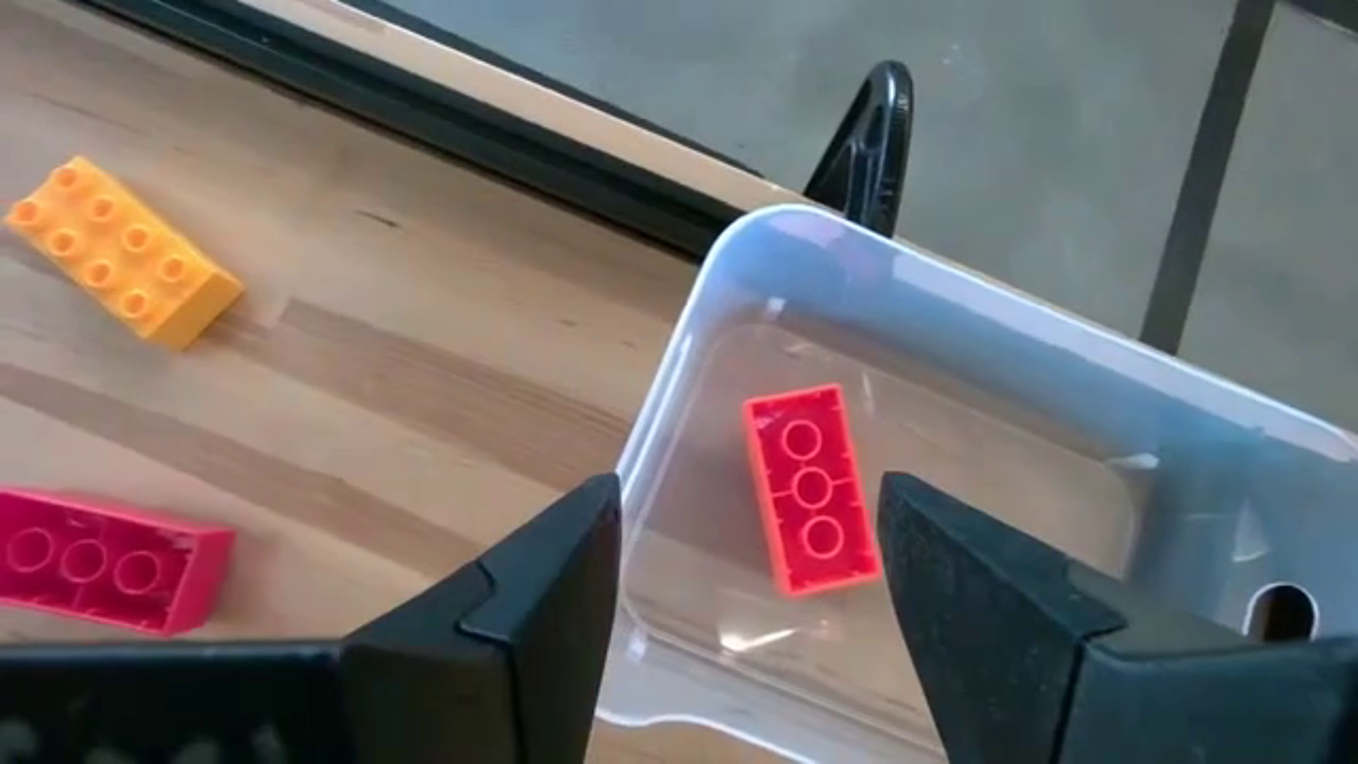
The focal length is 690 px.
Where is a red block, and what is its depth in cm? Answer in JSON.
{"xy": [811, 489], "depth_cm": 23.1}
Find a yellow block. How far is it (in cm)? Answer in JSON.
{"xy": [117, 245], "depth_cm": 22.7}
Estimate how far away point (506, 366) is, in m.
0.25
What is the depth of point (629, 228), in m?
0.26
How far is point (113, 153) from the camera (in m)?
0.25
